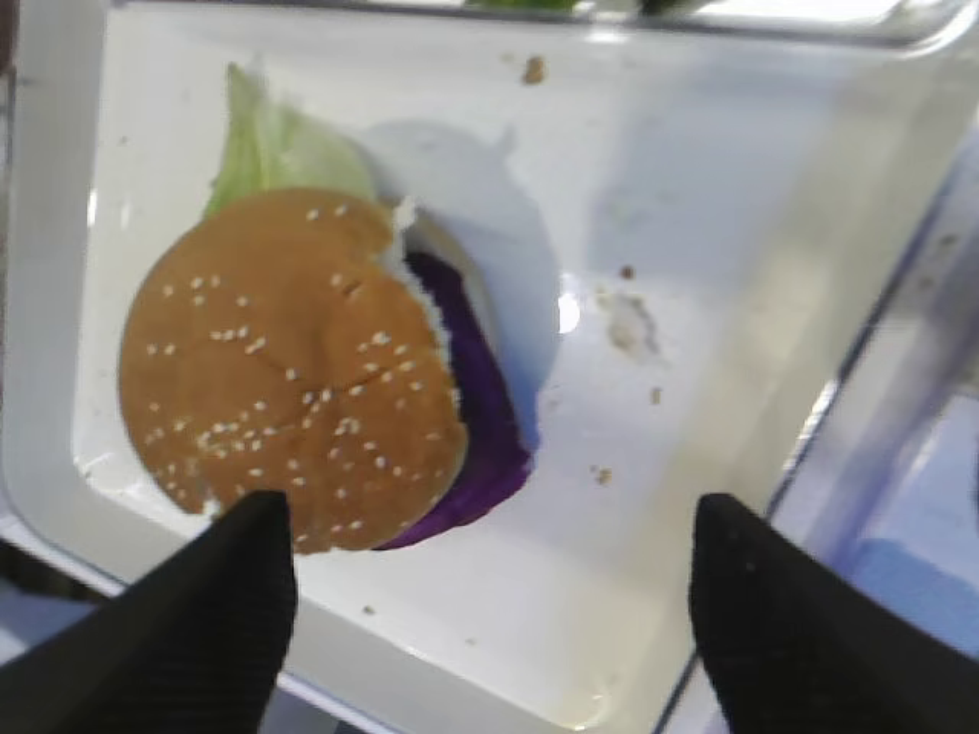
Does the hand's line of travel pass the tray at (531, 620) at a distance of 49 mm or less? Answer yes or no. No.
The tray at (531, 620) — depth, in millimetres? I'd say 251 mm.
